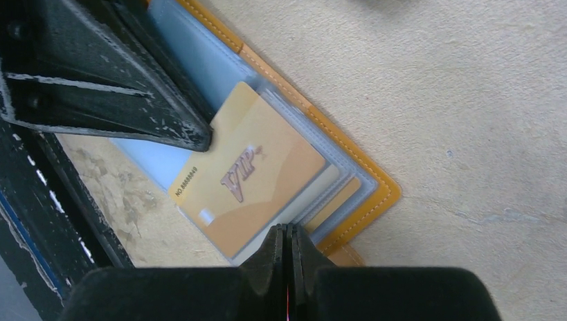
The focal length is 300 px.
**What depth would a depth sensor at the camera report for the surface at 550,78? No need to be exact.**
4 in

**How far off is the surface at 558,292 from whoever took this picture? No need to be exact.**
5 in

**The surface at 428,181 — depth? No need to be exact.**
5 in

**Next, the distance between the surface at 558,292 and the surface at 131,43. No need to be exact.**
8 in

**How much distance lies between the surface at 385,100 and the surface at 53,101, point to point? No need to be exact.**
6 in

**What distance separates the surface at 428,181 from the surface at 550,78? No need to be exact.**
2 in

